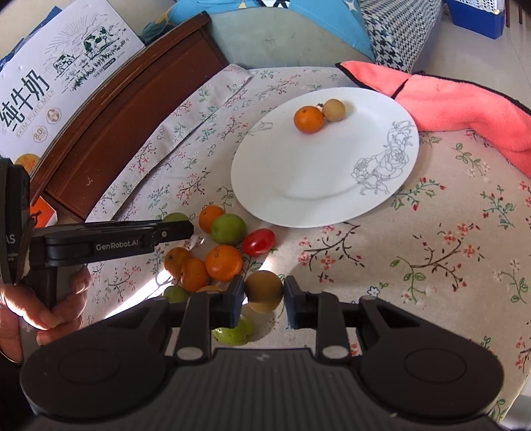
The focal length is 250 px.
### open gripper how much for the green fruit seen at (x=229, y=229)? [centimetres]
3.2

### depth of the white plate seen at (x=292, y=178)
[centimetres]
24.4

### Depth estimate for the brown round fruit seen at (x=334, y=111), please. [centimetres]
24.3

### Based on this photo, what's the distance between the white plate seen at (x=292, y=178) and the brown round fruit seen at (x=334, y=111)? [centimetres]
9.2

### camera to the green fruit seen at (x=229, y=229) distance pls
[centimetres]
22.0

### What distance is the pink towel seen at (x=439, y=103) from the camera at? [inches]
6.9

